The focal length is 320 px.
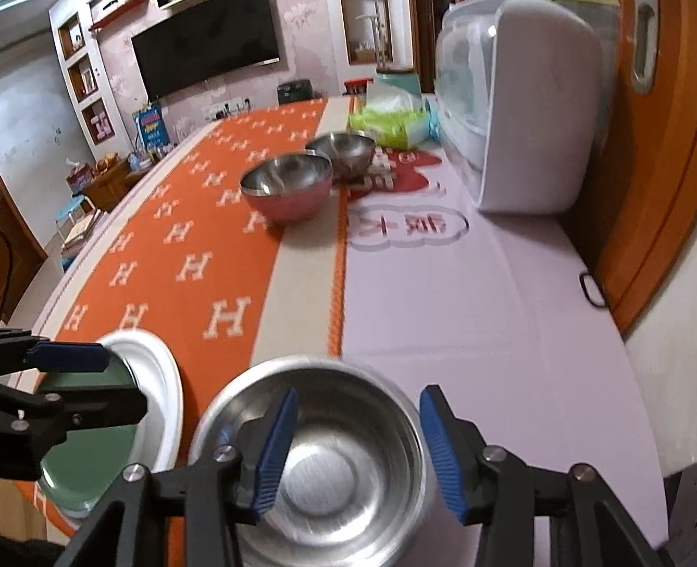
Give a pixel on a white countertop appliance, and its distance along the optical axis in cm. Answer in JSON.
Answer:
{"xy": [519, 107], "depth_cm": 25.9}

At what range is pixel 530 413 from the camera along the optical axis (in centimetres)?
20.3

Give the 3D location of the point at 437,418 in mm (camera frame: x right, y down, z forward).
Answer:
(28, 42, 91)

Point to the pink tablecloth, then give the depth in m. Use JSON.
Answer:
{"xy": [487, 315], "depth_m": 0.275}

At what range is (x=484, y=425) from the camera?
20.4cm

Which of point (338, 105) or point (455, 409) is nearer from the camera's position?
point (455, 409)

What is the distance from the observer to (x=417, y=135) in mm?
541

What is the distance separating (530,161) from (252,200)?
0.328 metres

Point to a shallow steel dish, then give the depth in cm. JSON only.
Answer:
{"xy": [336, 472], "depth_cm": 19.5}

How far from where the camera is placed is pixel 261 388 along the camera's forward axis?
0.197m

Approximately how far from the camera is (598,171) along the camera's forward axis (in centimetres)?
28.0

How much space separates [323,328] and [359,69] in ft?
6.706

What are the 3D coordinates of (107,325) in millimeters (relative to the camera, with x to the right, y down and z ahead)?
(-320, 48, 330)

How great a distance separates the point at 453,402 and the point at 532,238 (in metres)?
0.241

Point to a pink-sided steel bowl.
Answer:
(287, 185)

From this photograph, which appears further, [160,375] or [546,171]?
[546,171]

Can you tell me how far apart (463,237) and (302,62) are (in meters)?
2.087

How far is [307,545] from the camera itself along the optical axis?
6.15 inches

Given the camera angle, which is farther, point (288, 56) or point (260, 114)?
point (288, 56)

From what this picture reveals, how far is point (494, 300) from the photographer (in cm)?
28.6

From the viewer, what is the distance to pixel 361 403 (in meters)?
0.195
